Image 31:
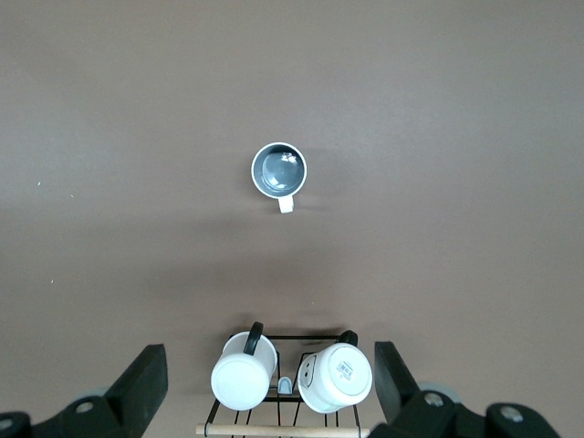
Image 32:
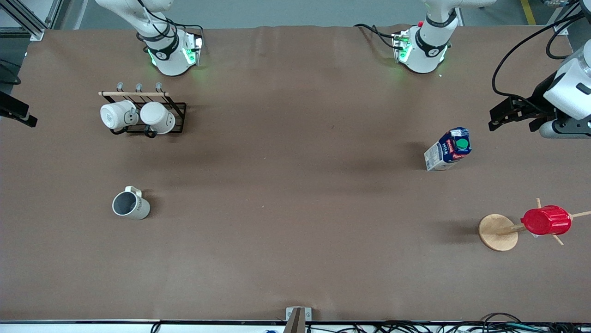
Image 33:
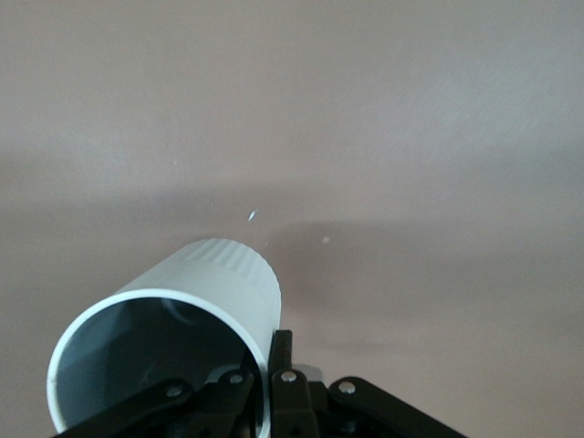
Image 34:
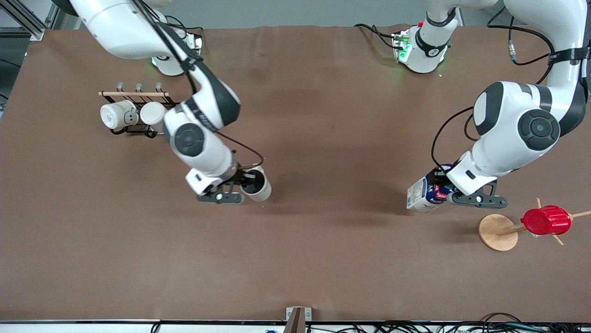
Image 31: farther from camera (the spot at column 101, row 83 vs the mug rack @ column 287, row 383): The spot at column 101, row 83
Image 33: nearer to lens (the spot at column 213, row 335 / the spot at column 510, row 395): The spot at column 213, row 335
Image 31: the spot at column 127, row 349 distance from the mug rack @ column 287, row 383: 35cm
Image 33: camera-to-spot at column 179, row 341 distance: 21cm
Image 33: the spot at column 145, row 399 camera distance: 11cm
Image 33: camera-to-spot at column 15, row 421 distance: 33cm
